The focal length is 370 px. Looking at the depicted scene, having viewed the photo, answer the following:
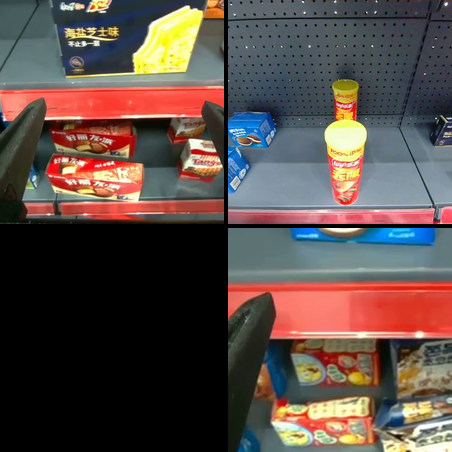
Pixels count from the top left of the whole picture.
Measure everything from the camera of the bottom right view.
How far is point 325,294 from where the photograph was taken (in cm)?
25.4

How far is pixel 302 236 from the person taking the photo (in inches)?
11.09

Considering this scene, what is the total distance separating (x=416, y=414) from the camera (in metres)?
0.458

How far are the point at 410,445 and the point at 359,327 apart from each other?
0.273 meters

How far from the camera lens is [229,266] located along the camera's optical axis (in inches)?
10.57

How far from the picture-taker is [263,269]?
0.857 ft

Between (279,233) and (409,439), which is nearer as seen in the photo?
(279,233)

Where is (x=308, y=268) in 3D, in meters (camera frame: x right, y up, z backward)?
(-0.021, 0.050, -0.258)

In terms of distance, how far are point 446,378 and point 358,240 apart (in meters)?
0.381

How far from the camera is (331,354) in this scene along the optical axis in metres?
0.620

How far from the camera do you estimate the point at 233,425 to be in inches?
3.82

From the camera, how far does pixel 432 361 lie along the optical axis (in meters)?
0.559

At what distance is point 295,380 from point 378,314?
451 millimetres

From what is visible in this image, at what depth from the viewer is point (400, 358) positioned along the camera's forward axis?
1.811 feet

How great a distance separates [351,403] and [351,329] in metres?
0.301

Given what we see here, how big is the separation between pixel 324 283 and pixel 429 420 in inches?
10.41

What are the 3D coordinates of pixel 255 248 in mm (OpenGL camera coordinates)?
(-62, 69, -283)

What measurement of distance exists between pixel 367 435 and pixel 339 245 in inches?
14.58

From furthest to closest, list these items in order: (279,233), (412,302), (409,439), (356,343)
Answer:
(356,343), (409,439), (279,233), (412,302)

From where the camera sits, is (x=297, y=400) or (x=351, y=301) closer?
(x=351, y=301)

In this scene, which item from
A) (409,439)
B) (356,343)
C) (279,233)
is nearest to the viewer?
(279,233)

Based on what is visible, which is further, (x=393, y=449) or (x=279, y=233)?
(x=393, y=449)

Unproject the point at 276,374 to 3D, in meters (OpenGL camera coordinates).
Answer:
(-0.106, -0.058, -0.651)
